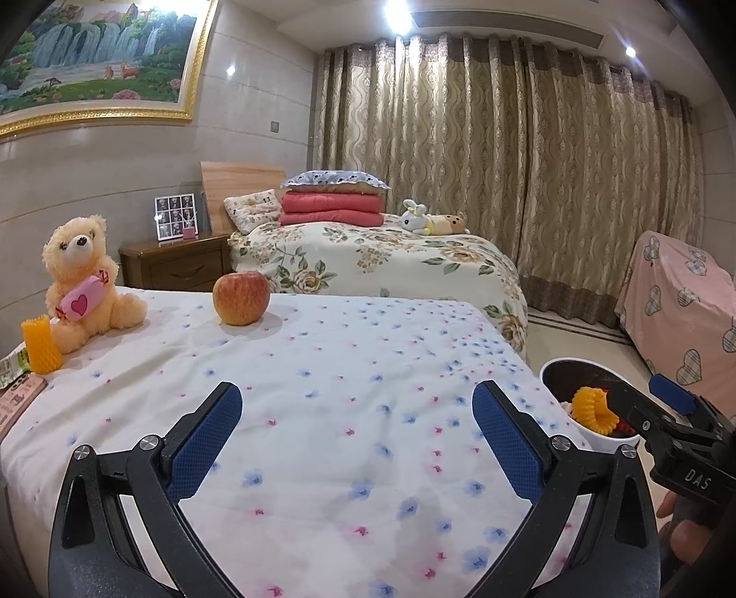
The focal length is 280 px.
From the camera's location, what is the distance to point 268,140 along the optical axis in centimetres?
189.9

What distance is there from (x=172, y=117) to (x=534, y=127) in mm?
2368

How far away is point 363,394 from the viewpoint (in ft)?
0.899

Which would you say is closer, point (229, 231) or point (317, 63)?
point (229, 231)

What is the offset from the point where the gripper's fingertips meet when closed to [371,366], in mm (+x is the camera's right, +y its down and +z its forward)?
(20, 40, 194)

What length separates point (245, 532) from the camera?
12.6 centimetres

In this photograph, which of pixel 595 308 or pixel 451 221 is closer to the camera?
pixel 451 221

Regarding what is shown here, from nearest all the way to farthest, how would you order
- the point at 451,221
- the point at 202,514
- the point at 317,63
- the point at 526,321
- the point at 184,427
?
the point at 184,427 < the point at 202,514 < the point at 526,321 < the point at 451,221 < the point at 317,63

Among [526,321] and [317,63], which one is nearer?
[526,321]

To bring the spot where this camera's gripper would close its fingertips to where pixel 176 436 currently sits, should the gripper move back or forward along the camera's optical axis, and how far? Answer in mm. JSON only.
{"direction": "back", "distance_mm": 69}

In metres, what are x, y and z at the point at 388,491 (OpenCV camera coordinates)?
(0.024, 0.133, 0.168)

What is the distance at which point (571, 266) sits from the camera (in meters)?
1.644

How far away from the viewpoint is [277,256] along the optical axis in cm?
131.8

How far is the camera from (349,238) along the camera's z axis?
1.214 meters

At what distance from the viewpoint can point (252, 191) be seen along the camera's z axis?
171.5 cm

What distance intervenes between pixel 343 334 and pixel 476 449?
0.794 ft

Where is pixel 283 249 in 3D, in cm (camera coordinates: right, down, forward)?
(-33.7, -25.2, 130.5)

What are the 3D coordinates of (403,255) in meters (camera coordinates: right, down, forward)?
(0.190, -0.183, 1.082)

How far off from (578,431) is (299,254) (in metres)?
1.223

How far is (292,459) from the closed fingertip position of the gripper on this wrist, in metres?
0.118

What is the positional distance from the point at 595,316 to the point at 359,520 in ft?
7.784

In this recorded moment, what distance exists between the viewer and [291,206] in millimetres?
1462

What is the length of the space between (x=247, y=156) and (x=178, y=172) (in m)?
0.595

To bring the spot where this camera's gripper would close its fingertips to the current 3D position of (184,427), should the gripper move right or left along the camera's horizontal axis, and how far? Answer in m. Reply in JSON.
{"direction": "left", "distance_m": 0.049}

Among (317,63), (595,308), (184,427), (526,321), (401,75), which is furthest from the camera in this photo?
(317,63)

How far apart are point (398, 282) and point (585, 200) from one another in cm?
167.4

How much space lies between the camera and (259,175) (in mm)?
1782
